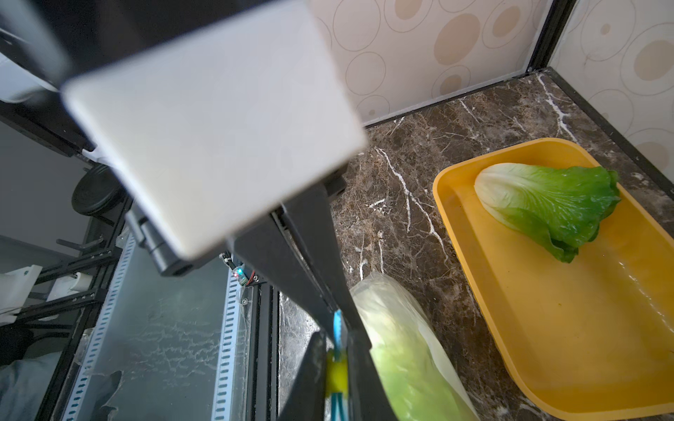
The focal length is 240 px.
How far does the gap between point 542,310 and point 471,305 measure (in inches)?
3.78

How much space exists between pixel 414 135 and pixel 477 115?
0.495 feet

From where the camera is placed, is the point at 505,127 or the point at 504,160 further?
the point at 505,127

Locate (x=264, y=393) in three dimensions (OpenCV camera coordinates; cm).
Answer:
(-12.7, 30.6, 41.7)

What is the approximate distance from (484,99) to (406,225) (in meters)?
0.37

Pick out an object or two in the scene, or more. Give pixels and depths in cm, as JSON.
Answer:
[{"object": "yellow tray", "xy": [547, 346], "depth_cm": 34.0}, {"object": "yellow slider", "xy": [336, 374], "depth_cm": 8.1}]

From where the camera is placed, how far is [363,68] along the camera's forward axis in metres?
0.59

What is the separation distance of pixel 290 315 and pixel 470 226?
38.6 cm

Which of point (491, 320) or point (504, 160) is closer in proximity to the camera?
point (491, 320)

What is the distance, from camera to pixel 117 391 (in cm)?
49.6

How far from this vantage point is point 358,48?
0.55 metres

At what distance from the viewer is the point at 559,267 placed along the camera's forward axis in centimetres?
37.9

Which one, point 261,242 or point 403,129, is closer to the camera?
point 261,242

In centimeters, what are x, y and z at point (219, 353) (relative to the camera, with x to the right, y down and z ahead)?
(-23.1, 27.0, 46.9)

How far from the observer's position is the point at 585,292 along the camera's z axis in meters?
0.35

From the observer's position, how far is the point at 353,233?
515mm

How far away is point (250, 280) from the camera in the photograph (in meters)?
0.51

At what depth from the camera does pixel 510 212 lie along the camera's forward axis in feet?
1.27
